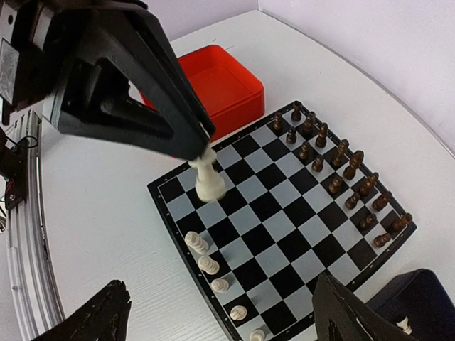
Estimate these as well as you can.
Looking at the orange tray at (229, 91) and the board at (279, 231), the one closer to the robot's fingers is the board.
